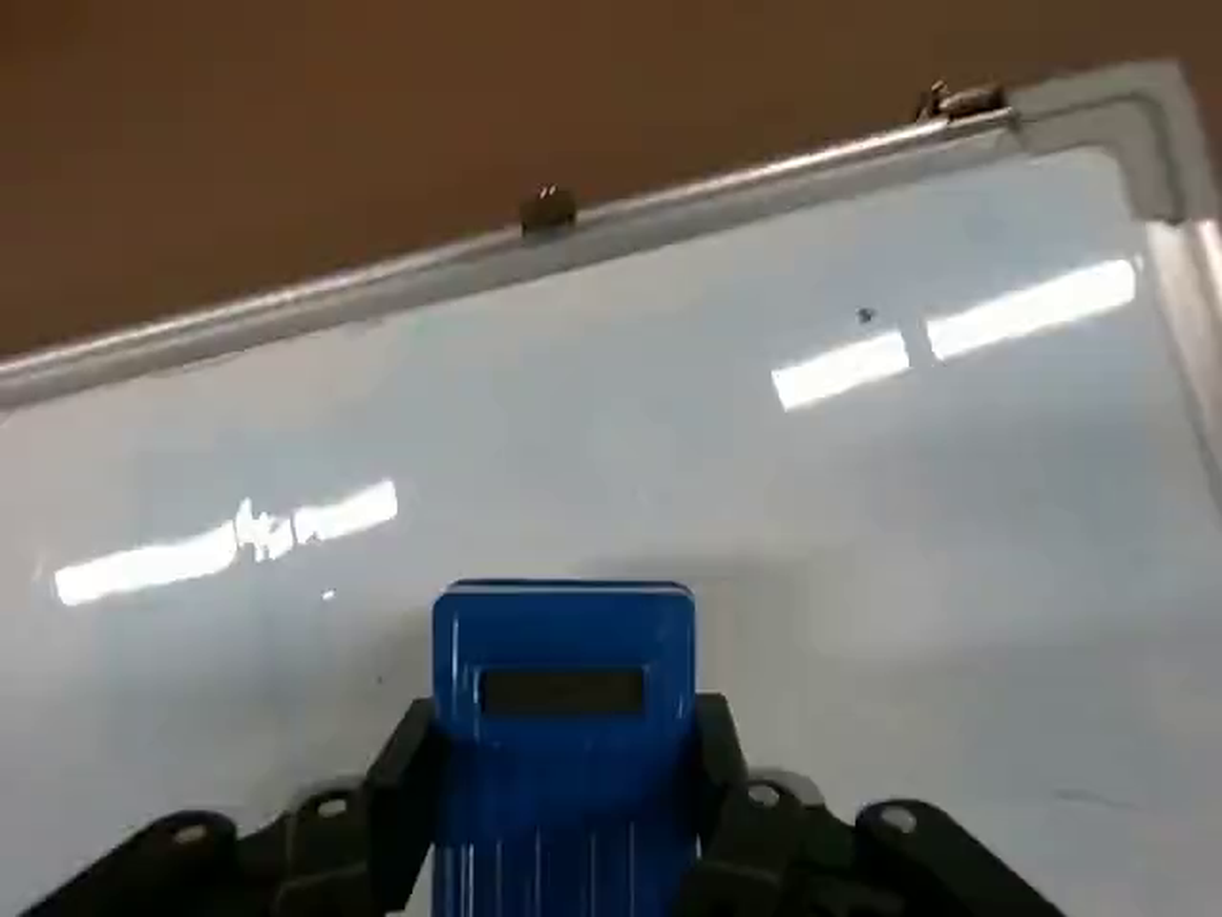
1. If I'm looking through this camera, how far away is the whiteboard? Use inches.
8.0 inches.
